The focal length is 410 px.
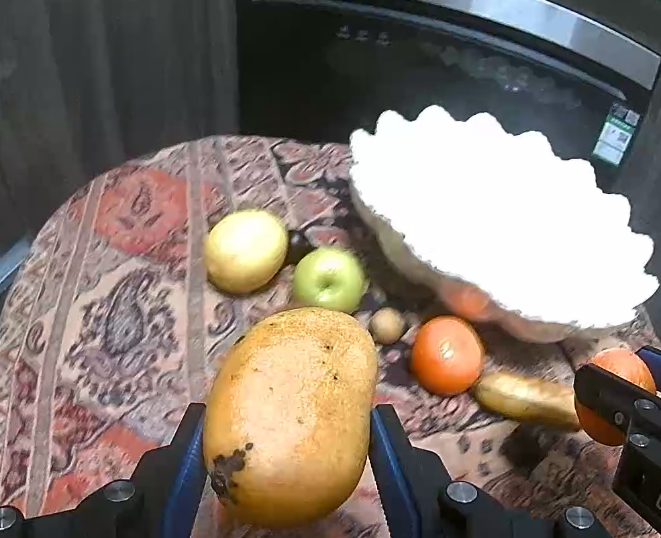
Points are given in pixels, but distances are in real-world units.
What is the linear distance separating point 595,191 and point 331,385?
0.40 metres

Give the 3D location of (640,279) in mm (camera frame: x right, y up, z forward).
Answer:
(258, -1, 271)

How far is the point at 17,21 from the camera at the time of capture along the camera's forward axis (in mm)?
262

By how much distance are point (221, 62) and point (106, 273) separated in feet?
1.50

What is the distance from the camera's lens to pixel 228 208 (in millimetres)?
362

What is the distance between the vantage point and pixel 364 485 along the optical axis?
0.660ft

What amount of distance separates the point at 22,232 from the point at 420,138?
449mm

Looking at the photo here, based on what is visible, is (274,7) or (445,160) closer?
(445,160)

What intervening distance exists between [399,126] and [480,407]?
27.0 cm

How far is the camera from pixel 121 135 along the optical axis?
48.2 centimetres

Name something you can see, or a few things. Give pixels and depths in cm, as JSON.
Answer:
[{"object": "mango", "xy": [288, 414], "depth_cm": 9.3}]

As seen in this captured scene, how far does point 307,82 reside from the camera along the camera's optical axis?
579mm

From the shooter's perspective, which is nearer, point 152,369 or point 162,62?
point 152,369

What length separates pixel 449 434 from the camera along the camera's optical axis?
0.23m

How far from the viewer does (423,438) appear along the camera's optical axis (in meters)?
0.23

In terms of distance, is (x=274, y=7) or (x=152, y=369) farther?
(x=274, y=7)

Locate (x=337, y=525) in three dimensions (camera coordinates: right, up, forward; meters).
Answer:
(0.007, -0.131, 0.184)

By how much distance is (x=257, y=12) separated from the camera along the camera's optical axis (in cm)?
52.3
